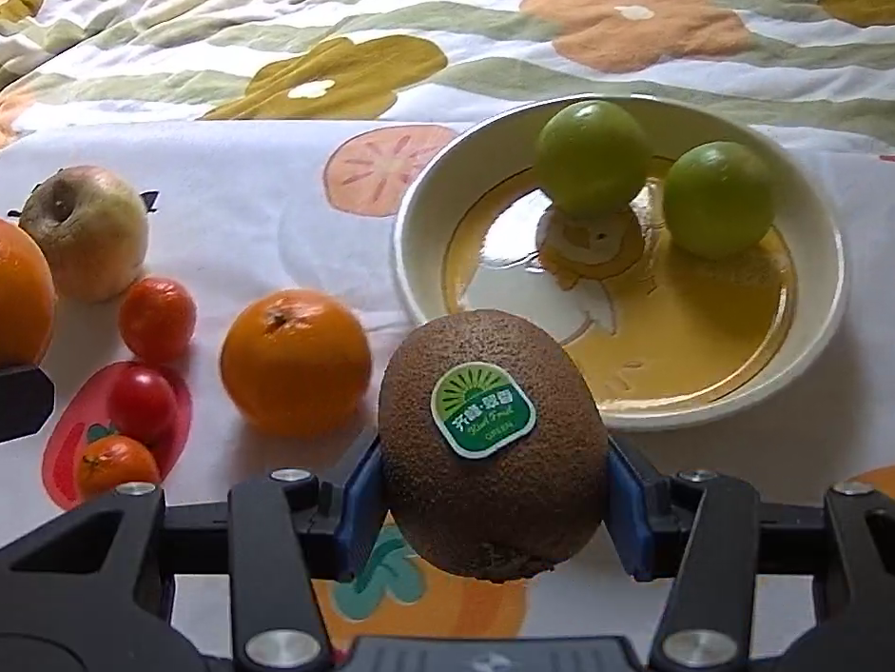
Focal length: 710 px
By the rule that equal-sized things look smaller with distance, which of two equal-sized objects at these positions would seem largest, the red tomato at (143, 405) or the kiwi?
the kiwi
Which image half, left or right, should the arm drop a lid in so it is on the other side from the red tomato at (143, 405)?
right
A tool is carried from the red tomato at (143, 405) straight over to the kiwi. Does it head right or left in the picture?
right
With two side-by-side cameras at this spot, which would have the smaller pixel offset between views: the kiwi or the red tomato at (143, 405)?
the red tomato
